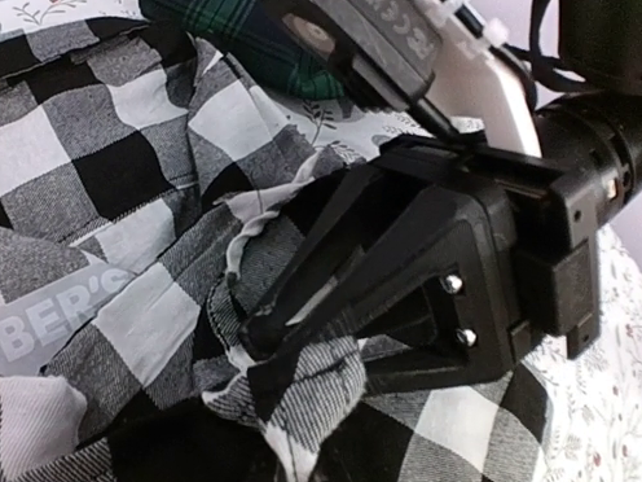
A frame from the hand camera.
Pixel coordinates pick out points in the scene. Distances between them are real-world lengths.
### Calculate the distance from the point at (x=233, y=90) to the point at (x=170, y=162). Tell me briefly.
Looks like 5.6 cm.

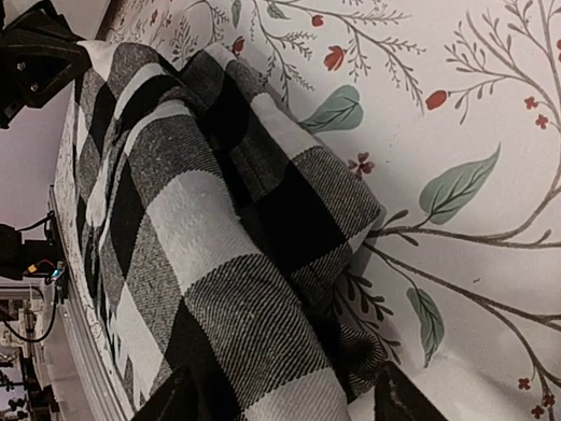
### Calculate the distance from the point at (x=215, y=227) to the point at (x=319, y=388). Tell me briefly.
Looks like 5.7 cm.

